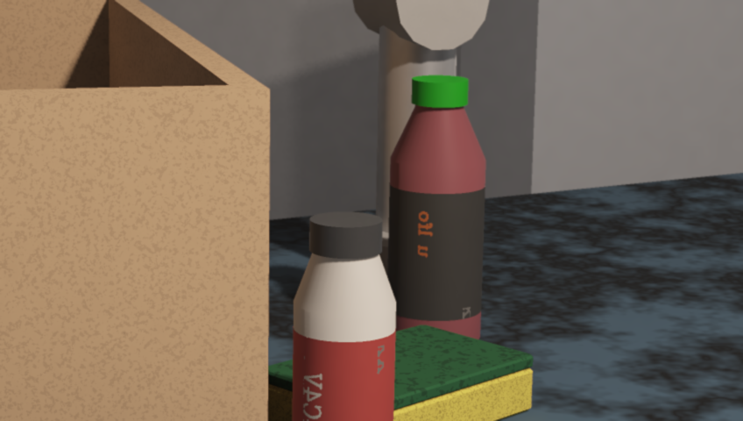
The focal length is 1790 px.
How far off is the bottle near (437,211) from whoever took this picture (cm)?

Around 94.0 cm.

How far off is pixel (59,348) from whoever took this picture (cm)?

Around 70.3 cm.

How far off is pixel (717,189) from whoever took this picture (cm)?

Around 139.4 cm.

